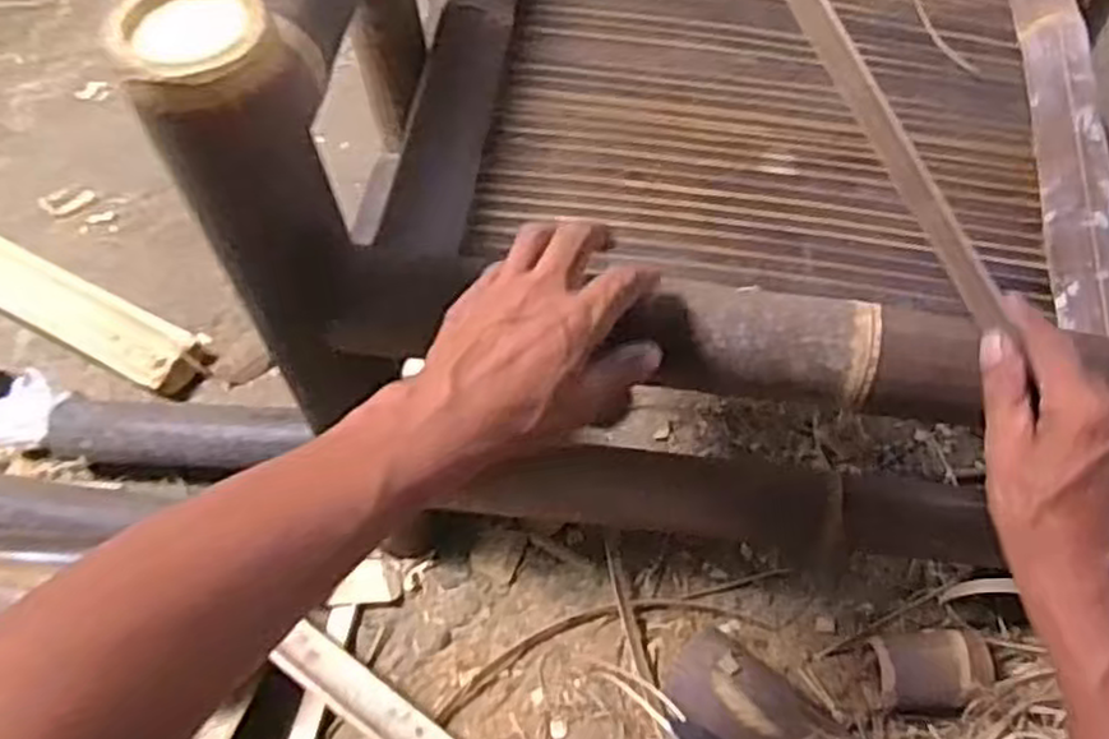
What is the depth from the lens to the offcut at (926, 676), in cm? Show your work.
Edge pixels: (878, 671), (995, 671)
Actual size across the line of sight ≈ 10.2 cm
Size in pixels = 995 − 878 = 117 px
Focal length ≈ 900 px
Depth = focal length × actual size ÷ size in pixels = 900 × 10.2 ÷ 117 = 78.5 cm
